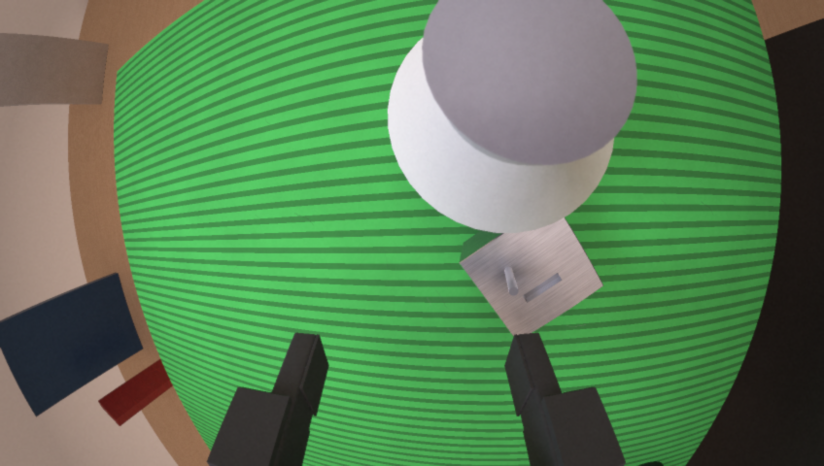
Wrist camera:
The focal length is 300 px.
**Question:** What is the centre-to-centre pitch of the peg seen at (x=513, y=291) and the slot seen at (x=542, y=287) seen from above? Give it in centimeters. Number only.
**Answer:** 2.2

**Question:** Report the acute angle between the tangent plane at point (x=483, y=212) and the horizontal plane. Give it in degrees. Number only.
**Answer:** 56

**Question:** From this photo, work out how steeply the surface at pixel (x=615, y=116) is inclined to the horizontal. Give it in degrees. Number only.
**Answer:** 0

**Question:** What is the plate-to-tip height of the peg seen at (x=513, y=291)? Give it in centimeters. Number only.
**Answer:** 2.8

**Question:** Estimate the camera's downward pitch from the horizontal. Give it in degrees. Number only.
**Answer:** 72

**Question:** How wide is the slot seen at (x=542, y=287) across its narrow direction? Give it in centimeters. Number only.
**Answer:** 0.5

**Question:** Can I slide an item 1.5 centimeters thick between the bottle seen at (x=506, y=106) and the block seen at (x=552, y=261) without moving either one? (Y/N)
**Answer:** N.

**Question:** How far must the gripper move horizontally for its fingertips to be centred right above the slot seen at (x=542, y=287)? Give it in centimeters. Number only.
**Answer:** 6.0

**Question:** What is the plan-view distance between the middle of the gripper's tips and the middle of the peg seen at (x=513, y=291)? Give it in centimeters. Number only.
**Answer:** 4.3

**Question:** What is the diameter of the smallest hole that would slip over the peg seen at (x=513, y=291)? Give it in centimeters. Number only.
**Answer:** 0.4

